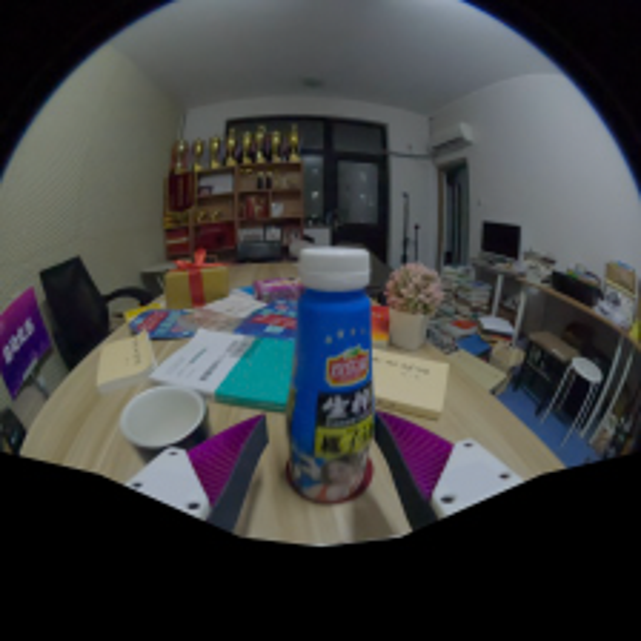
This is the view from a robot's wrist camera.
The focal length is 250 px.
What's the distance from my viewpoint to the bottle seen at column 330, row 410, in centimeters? 13.5cm
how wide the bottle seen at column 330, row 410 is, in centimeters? 4.2cm
